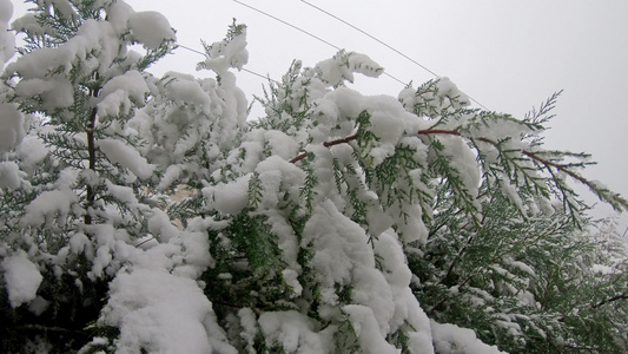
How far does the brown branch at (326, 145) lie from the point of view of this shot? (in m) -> 1.361 metres
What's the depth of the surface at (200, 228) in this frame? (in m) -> 1.476 metres
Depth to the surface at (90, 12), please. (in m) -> 1.475 metres
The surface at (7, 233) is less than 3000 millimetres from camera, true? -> yes
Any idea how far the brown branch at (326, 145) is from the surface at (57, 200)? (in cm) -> 89.1 centimetres
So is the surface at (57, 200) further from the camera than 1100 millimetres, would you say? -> yes
